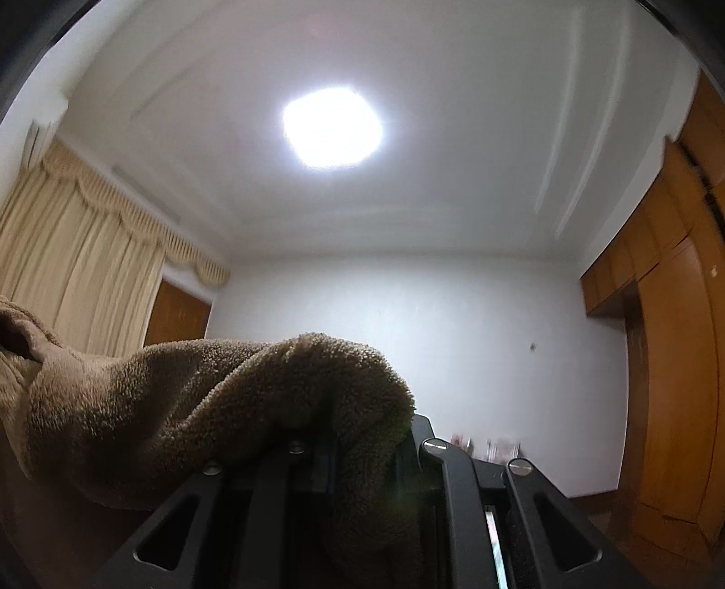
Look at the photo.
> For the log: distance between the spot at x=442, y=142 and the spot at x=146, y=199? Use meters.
roughly 3.158m
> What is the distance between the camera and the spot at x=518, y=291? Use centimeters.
273.0cm from the camera.
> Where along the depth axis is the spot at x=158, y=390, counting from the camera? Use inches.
Estimated at 2.9in.
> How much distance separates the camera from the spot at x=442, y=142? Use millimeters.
I'd say 1817mm.
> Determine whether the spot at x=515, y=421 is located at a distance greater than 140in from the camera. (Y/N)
N
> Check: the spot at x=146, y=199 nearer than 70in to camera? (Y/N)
N
